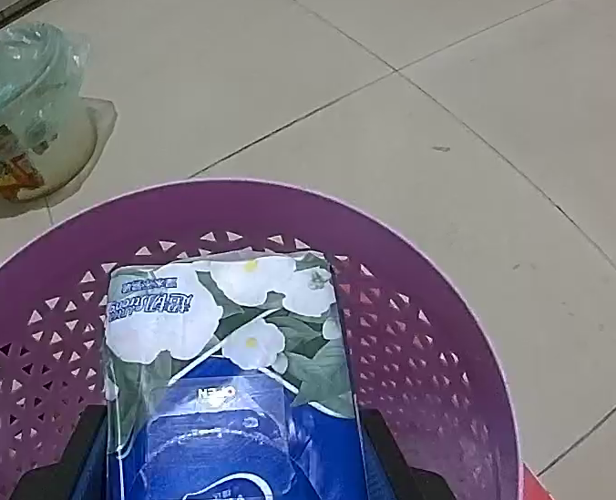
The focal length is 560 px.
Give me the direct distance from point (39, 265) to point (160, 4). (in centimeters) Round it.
114
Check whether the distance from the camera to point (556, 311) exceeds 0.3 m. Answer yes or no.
yes
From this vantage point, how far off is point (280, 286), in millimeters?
124
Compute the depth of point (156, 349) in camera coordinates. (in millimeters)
113
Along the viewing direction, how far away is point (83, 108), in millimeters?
848
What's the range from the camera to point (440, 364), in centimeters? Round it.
20
